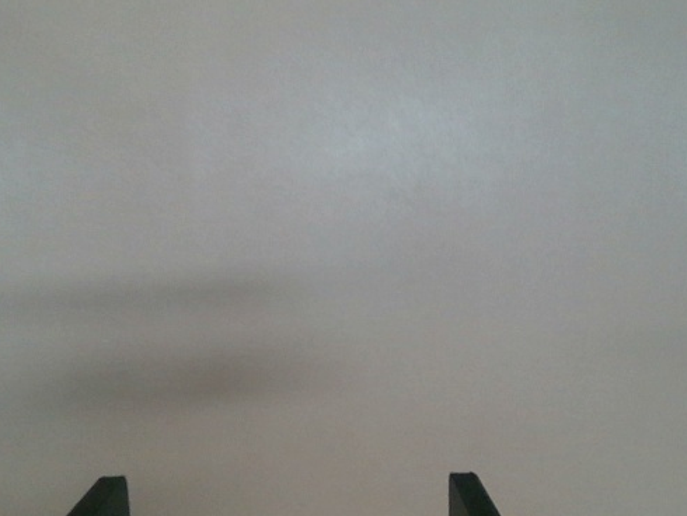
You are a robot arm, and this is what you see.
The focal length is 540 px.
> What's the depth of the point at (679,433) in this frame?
61.1 cm.
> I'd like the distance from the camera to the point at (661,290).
59.2 cm.
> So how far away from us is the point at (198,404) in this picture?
56.7 cm.
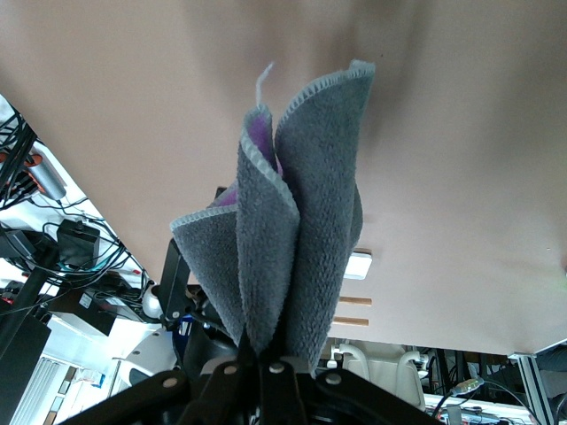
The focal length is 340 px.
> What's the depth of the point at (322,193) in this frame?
14.7 cm.
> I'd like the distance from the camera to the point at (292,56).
37.5 cm.
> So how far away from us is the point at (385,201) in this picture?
53.6 cm.
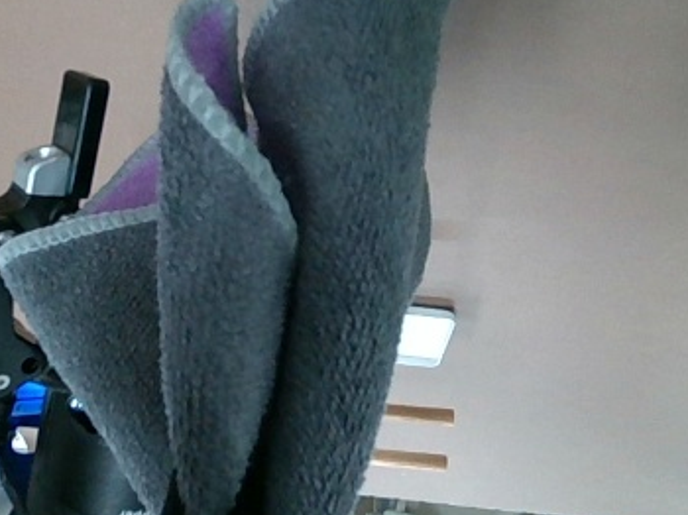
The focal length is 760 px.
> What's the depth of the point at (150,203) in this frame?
17.9 cm.
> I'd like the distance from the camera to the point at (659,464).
90.4 cm.
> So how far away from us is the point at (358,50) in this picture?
14.0 cm.
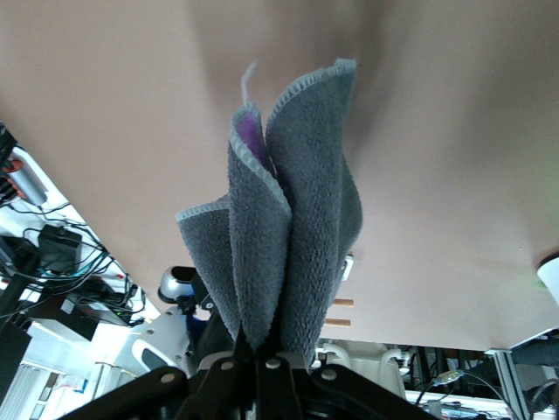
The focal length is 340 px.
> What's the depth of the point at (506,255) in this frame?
61.0 cm.
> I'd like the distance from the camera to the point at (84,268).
87.4 cm.
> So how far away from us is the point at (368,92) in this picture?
39.2 cm.
